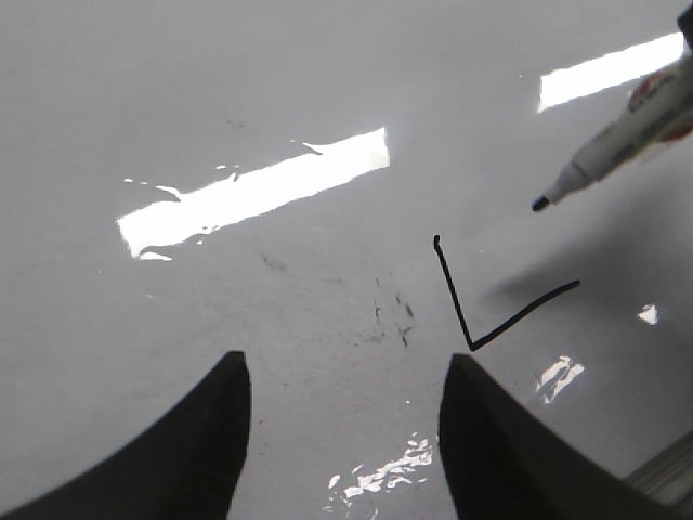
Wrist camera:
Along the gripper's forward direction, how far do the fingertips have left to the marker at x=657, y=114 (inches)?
Around 3.8 in
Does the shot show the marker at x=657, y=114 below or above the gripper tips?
Above
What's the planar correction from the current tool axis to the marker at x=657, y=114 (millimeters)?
Right: 112 mm and up: 46 mm
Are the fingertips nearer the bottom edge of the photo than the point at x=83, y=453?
No
